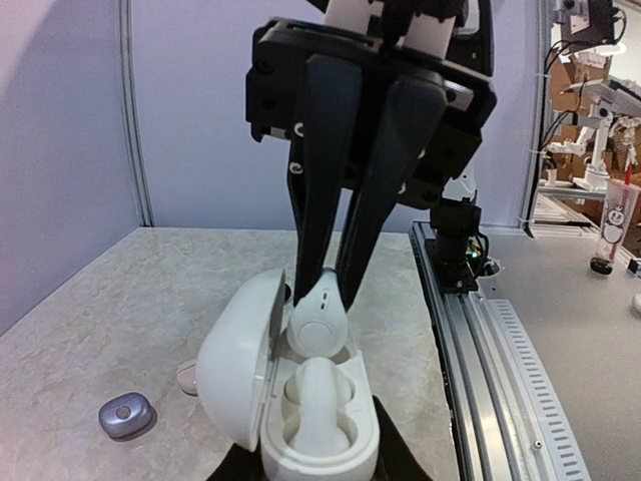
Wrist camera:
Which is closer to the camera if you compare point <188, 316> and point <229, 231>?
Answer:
Point <188, 316>
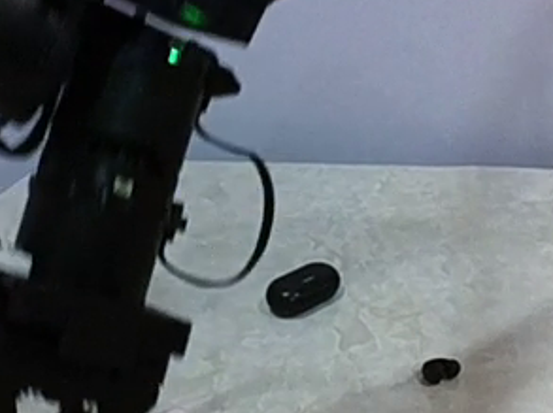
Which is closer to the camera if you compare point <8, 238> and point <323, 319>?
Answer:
Point <323, 319>
